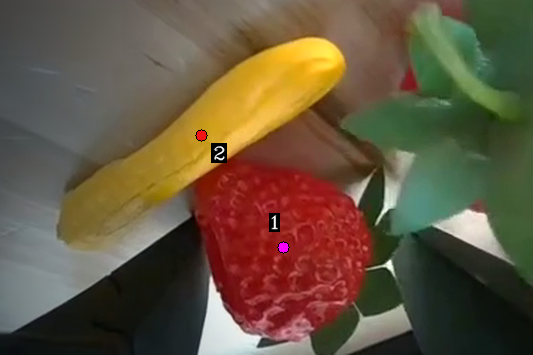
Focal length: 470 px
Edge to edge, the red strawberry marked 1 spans 0.031 metres.
